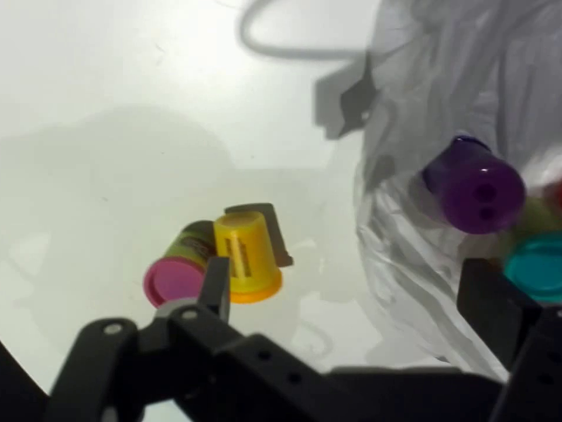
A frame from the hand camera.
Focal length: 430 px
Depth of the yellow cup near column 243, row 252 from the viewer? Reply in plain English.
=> Maybe 30.1 cm.
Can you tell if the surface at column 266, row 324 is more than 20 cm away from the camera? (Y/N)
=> Y
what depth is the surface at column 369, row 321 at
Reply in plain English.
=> It's about 37.7 cm away.
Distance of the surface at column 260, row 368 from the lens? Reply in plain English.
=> I'd estimate 8.7 cm.
